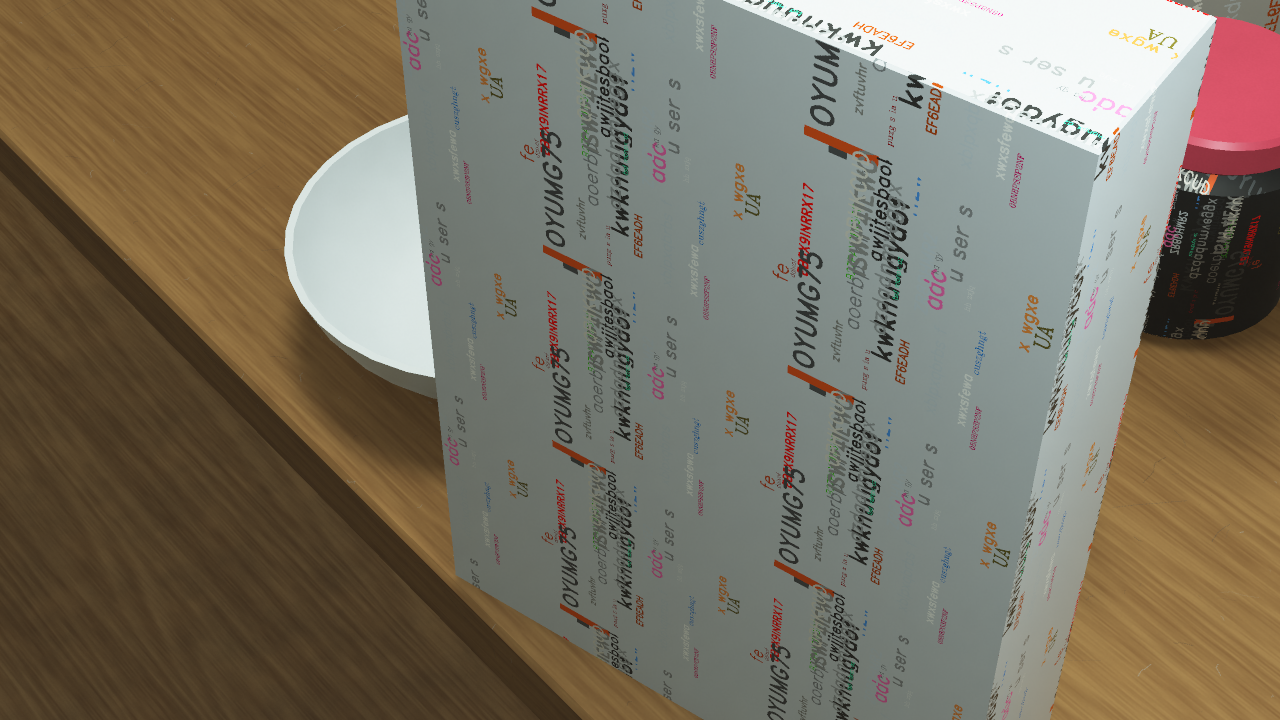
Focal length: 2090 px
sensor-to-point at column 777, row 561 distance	60 cm
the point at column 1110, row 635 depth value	70 cm
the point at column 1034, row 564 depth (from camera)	55 cm
